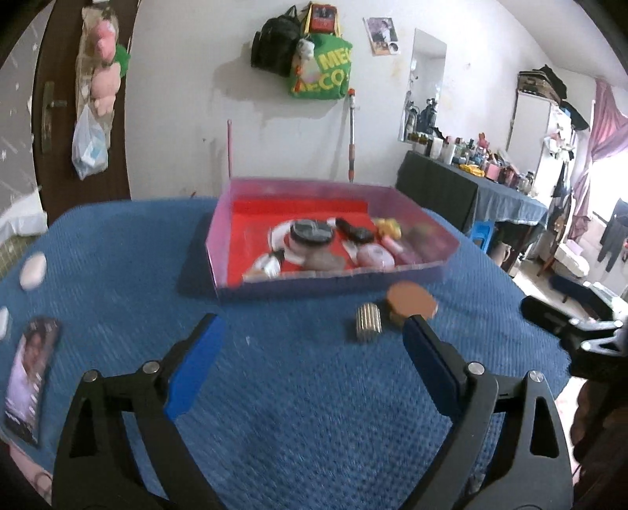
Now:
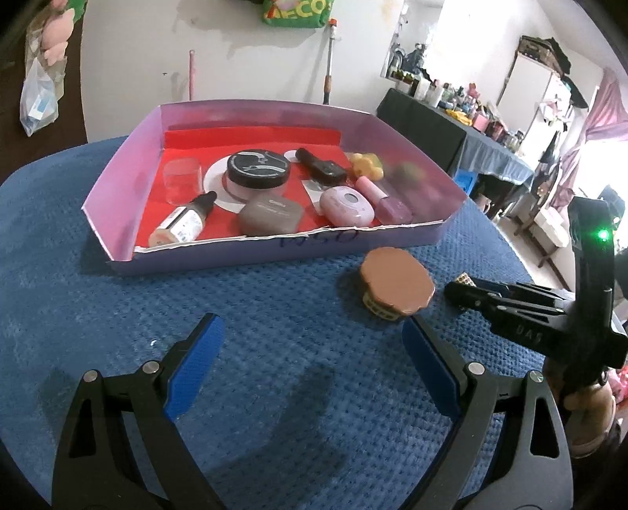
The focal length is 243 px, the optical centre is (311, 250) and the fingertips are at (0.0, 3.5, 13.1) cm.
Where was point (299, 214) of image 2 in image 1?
[343, 264]
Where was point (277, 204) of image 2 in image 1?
[327, 258]
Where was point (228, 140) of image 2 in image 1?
[282, 209]
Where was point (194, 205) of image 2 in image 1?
[274, 256]
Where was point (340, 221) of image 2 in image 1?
[371, 268]
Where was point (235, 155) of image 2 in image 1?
[295, 224]
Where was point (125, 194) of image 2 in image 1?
[219, 247]
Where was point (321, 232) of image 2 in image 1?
[359, 273]
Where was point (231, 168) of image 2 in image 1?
[294, 233]
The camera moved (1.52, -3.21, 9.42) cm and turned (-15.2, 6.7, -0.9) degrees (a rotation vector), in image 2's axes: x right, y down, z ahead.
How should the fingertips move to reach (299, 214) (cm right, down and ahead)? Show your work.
In image 1: (343, 264)
Lens distortion: small
Corrected for the turn = (343, 264) rotated by (15.2, -6.7, 0.9) degrees = (315, 199)
Parallax in x = 315 − 299 = 16 px
Pixels from centre = 315 − 311 = 4 px
Depth = (focal length × move right − pixels from centre × move ahead) / parallax = (243 × 1.52 − 4 × 9.42) / 16 = (369.36 − 37.68) / 16 = 331.68 / 16 = 20.7 cm
Right of the camera = (x − centre x) × depth / focal length = (299 − 311) × 20.7 / 243 = -1.0 cm
Down from the camera = (y − centre y) × depth / focal length = (214 − 250) × 20.7 / 243 = -3.1 cm
Offset = (right, down, depth) − fingertips = (-1.0, -3.1, 20.7) − (0.0, 3.5, 13.1) = (-1.0, -6.6, 7.6) cm
Between the fingers? no
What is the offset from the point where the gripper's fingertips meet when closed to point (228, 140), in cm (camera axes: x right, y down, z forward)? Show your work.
In image 1: (282, 209)
Lens distortion: too large to triangulate
Depth ≈ 28.7 cm
Right of the camera ≈ -11.1 cm
Down from the camera ≈ -14.8 cm
Offset = (right, down, depth) − fingertips = (-11.1, -14.8, 28.7) − (0.0, 3.5, 13.1) = (-11.1, -18.3, 15.6) cm
Between the fingers? no
